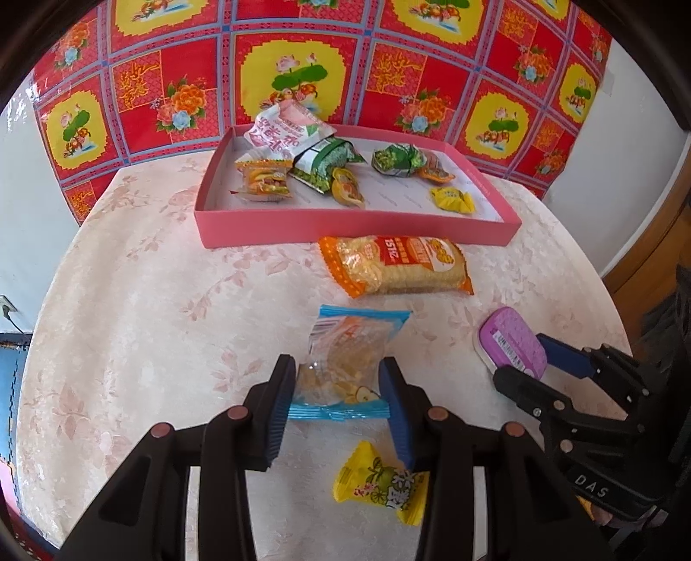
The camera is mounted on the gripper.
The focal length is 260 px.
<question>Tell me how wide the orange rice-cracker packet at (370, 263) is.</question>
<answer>38 mm</answer>
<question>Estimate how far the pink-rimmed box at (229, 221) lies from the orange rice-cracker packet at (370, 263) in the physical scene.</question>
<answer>94 mm</answer>
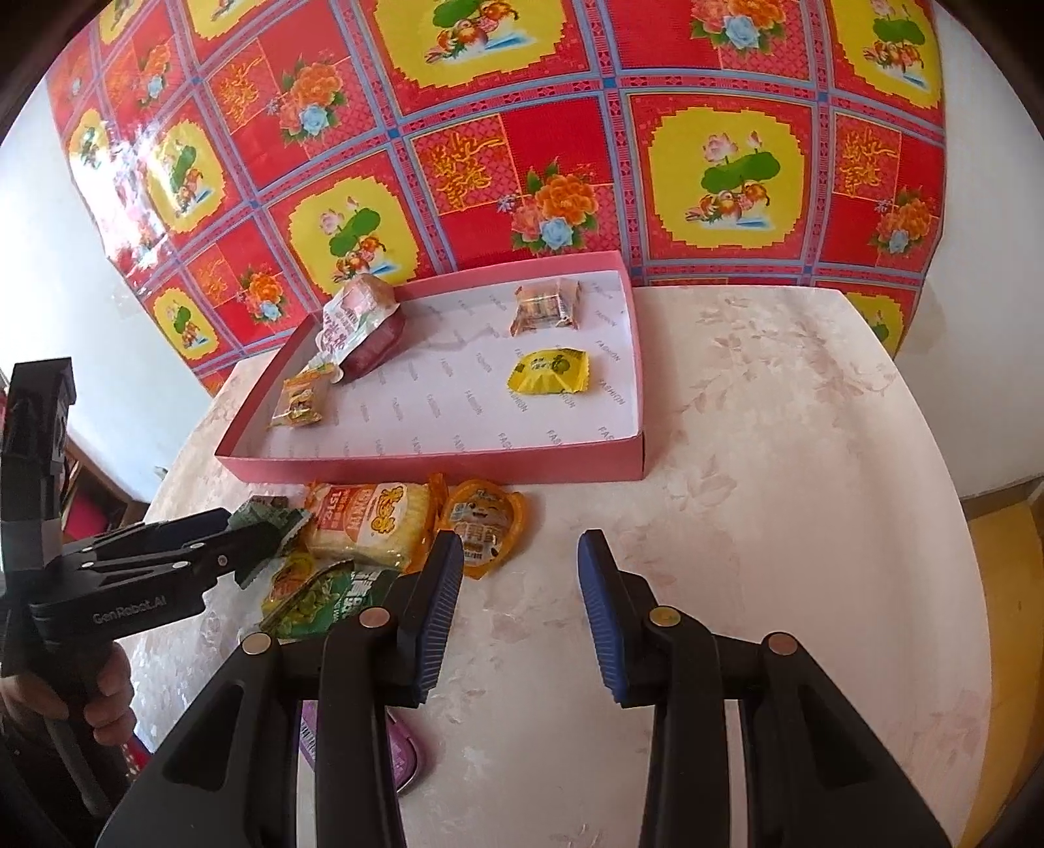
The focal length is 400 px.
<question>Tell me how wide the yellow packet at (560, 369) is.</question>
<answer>24 mm</answer>
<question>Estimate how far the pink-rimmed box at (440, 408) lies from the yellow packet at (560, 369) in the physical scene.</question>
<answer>78 mm</answer>
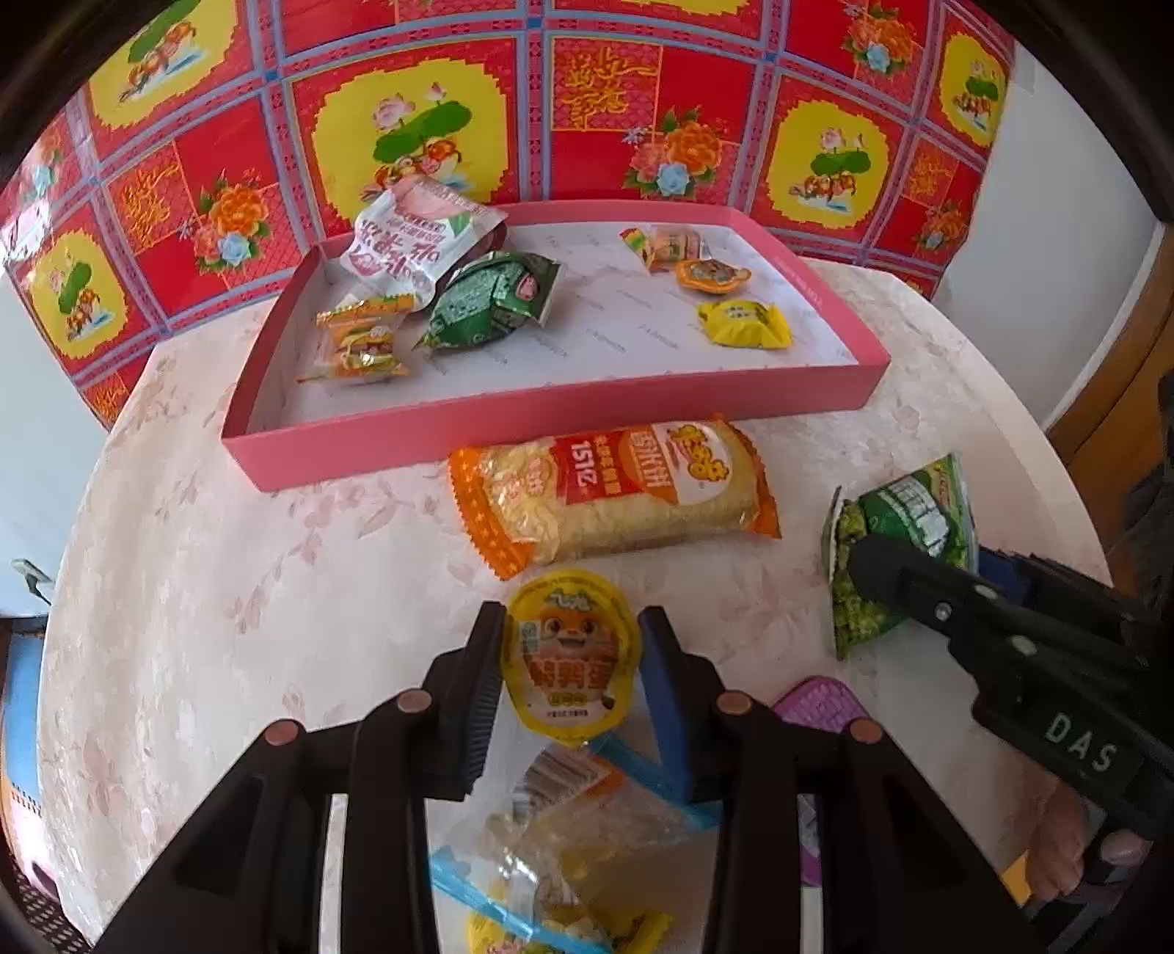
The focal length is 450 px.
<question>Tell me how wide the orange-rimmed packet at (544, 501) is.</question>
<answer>38 mm</answer>
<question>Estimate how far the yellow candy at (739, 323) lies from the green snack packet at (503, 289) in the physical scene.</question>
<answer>111 mm</answer>
